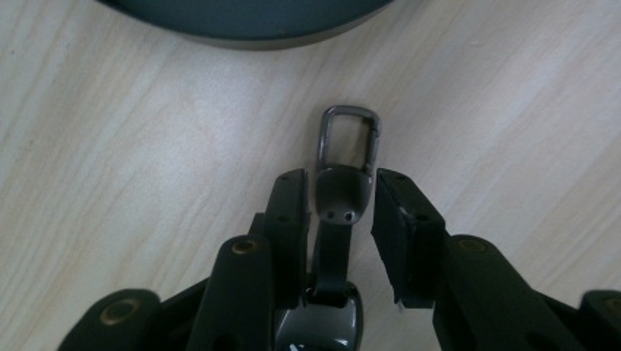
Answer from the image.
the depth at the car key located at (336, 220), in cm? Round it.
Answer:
The camera is separated from the car key located at (336, 220) by 10 cm.
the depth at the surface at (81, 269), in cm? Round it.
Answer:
The camera is separated from the surface at (81, 269) by 12 cm.
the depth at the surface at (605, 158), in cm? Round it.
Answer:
The camera is separated from the surface at (605, 158) by 13 cm.
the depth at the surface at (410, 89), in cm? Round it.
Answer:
The camera is separated from the surface at (410, 89) by 11 cm.
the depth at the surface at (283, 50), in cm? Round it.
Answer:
The camera is separated from the surface at (283, 50) by 11 cm.
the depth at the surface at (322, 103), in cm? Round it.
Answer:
The camera is separated from the surface at (322, 103) by 11 cm.
